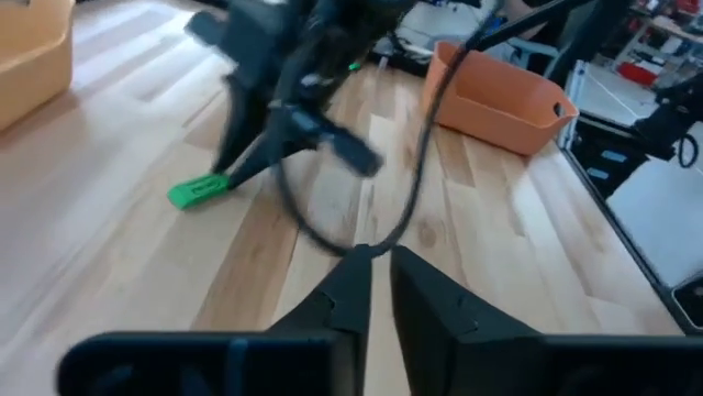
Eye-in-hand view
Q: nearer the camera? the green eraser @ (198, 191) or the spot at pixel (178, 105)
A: The green eraser @ (198, 191)
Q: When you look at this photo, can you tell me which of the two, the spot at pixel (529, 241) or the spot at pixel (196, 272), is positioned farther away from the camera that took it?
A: The spot at pixel (529, 241)
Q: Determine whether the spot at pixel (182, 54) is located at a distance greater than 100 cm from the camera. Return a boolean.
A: False
